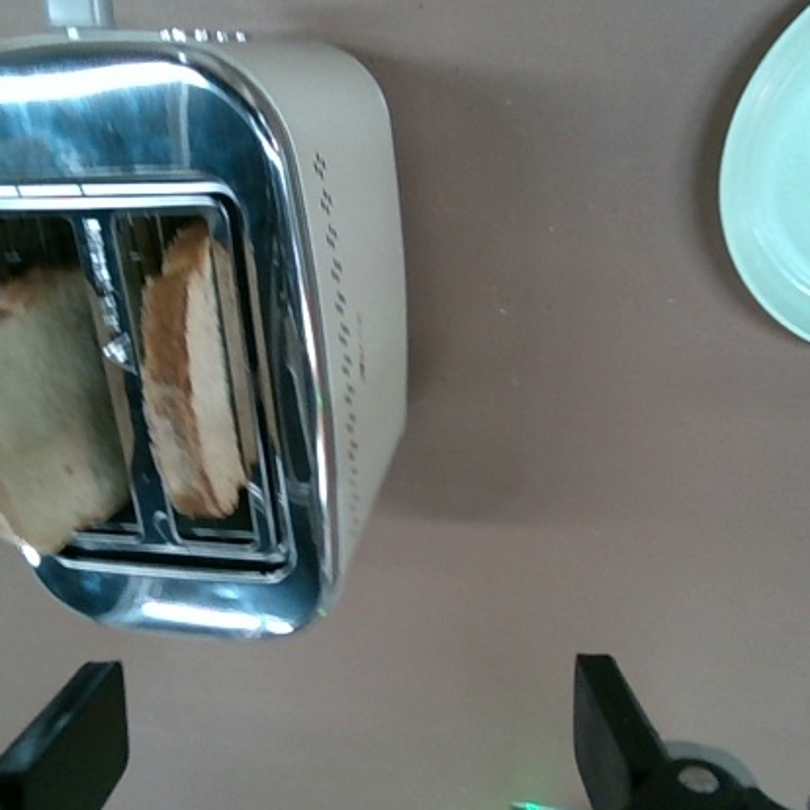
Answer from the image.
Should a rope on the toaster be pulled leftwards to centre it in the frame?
No.
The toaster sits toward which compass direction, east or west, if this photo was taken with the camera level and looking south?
East.
